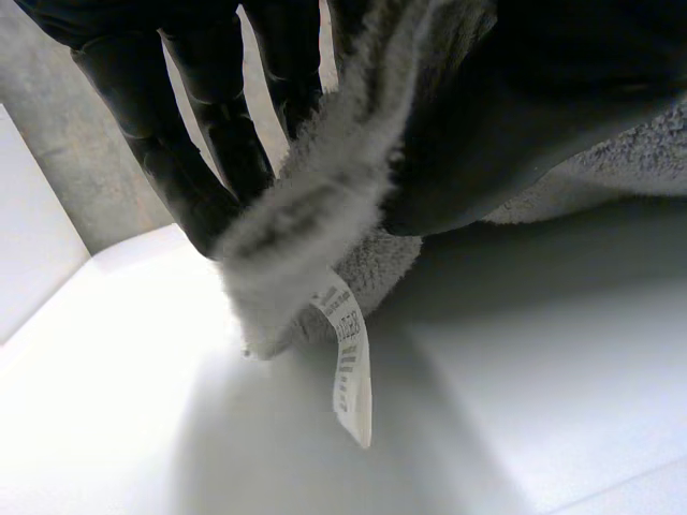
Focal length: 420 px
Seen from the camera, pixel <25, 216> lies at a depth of 46.6 cm.
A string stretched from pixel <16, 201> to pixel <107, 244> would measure 13.4 cm.
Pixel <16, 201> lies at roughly 46.2 cm from the camera.
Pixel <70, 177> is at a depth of 54.7 cm.
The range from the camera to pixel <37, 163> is 52.3 cm.
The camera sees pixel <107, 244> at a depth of 58.5 cm.
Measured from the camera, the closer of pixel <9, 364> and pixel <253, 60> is pixel <9, 364>.
